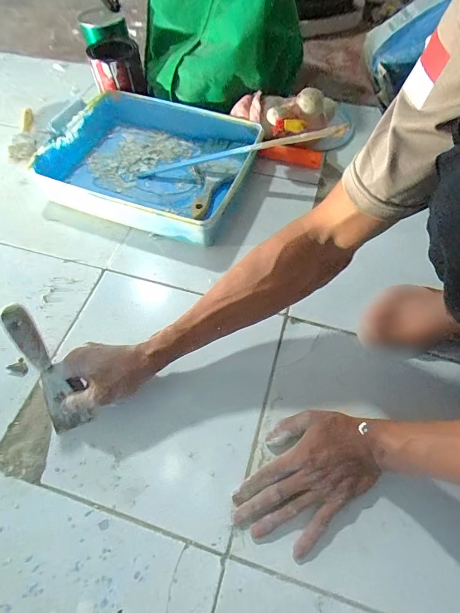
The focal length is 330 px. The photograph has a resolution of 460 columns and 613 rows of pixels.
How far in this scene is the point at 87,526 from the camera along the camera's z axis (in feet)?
1.193

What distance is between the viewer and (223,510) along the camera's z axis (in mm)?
371

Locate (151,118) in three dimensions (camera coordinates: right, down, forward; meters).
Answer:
(-0.166, -0.396, 0.682)

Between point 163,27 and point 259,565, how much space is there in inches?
37.85

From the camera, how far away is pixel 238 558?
350 mm

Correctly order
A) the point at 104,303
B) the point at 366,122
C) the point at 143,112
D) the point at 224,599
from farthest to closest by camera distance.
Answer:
the point at 366,122 → the point at 143,112 → the point at 104,303 → the point at 224,599

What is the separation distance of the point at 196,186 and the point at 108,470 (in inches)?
19.30

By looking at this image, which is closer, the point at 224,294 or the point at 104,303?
the point at 224,294

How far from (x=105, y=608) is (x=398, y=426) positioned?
1.150ft

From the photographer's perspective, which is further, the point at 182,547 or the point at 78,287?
the point at 78,287

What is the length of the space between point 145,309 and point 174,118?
0.413 m

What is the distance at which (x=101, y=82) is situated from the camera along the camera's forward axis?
0.695m

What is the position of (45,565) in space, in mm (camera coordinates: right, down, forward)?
(-196, 275, 348)

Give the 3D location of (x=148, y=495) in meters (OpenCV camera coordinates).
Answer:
(-0.094, 0.218, 0.377)

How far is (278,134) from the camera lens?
58.5cm

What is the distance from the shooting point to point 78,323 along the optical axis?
19.08 inches

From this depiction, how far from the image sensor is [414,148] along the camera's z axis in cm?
24.3

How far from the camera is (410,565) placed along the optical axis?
1.145 ft

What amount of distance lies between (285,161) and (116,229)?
1.157ft

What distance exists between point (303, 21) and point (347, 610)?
1194 mm

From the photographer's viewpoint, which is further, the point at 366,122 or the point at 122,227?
the point at 366,122

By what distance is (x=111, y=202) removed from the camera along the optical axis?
537 mm

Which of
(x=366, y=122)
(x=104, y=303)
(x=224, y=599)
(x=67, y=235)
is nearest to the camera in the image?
(x=224, y=599)
